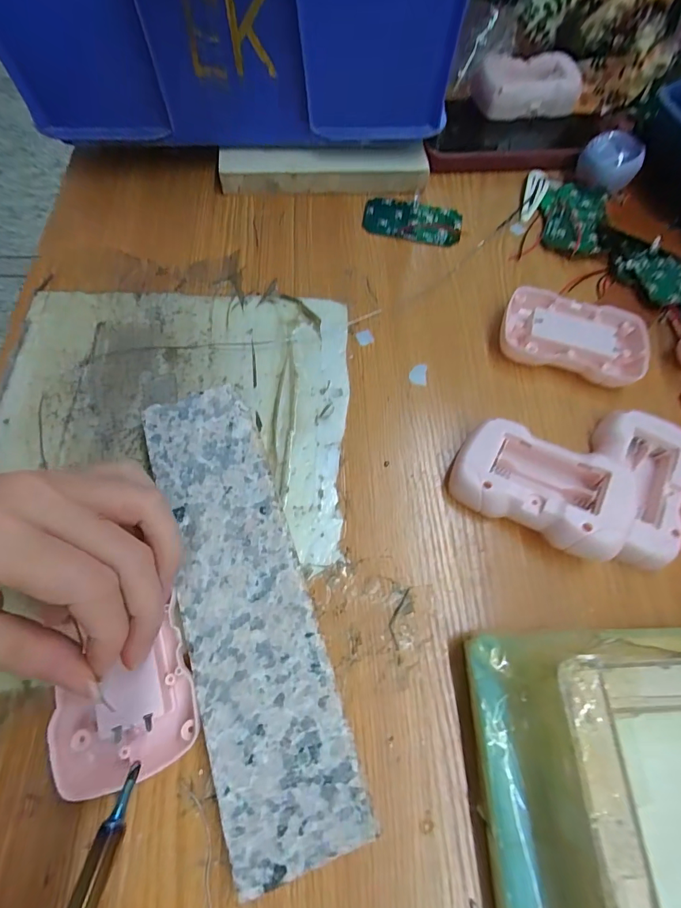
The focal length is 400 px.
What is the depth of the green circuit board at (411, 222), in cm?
30.5
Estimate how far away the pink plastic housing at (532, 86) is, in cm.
34.8
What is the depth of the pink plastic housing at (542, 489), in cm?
21.1
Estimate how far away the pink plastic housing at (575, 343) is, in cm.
26.1
